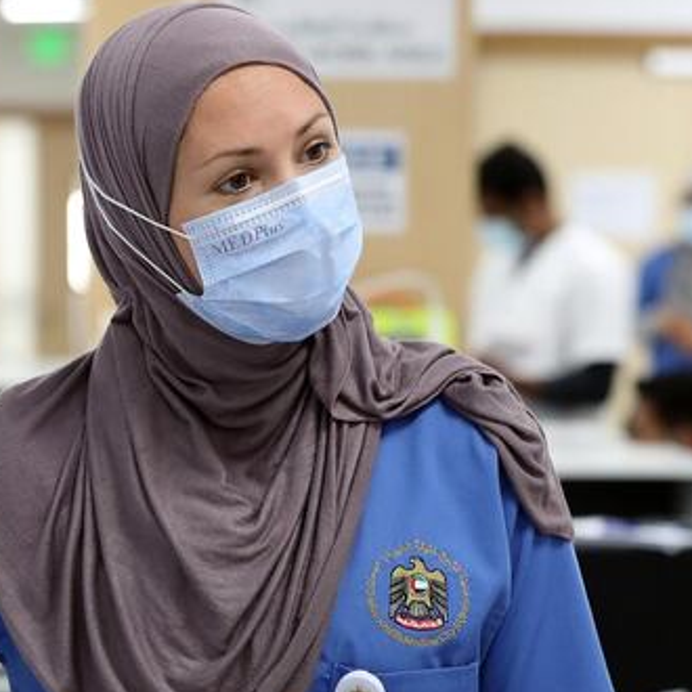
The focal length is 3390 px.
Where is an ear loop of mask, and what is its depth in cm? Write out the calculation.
Position in the image: (126, 240)
Endpoints: (78, 164), (187, 292)
Size in pixels = sqrt((187 - 78)^2 + (292 - 164)^2) = 168 px
Actual size ≈ 11.0 cm
Distance = focal length * actual size / size in pixels = 3390 * 11.0 / 168 = 222.0 cm
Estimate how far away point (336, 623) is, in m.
2.093
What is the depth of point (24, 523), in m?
2.148
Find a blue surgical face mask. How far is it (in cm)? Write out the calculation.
Position in the image: (269, 256)
Endpoints: (147, 265), (361, 244)
Size in pixels = sqrt((361 - 147)^2 + (265 - 244)^2) = 215 px
Actual size ≈ 13.6 cm
Distance = focal length * actual size / size in pixels = 3390 * 13.6 / 215 = 214.4 cm
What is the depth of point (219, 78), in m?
2.106
